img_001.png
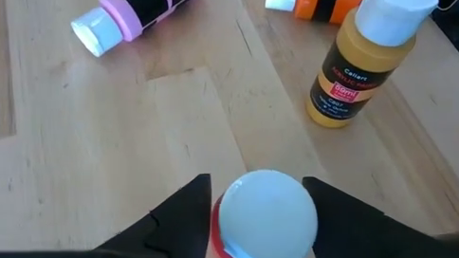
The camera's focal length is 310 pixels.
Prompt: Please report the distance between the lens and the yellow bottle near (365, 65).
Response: 5.6 inches

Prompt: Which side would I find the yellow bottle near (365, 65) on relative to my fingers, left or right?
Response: right

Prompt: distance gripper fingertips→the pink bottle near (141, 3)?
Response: 6.3 inches

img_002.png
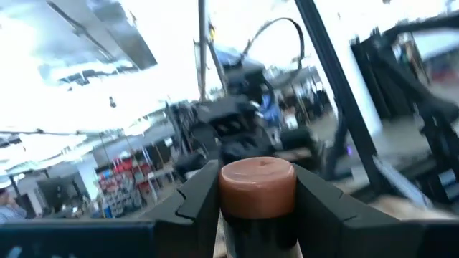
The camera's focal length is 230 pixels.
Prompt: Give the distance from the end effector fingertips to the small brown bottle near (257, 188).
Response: 1.1 inches

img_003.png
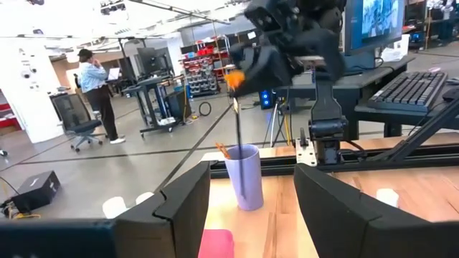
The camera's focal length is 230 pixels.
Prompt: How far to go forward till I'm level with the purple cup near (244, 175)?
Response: 12.6 inches

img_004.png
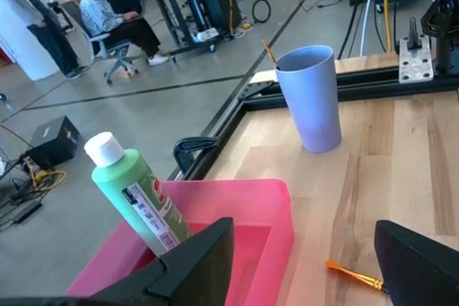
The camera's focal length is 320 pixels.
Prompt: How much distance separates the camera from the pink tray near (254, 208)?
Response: 14.5 inches

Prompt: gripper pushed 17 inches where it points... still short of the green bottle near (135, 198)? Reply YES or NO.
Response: NO

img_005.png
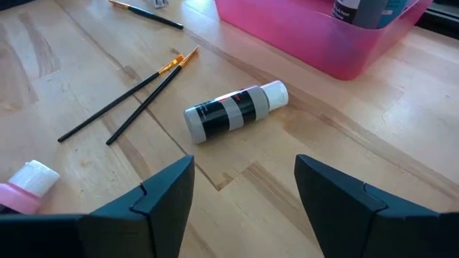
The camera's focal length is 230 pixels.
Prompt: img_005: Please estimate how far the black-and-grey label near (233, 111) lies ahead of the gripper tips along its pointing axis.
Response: 4.3 inches

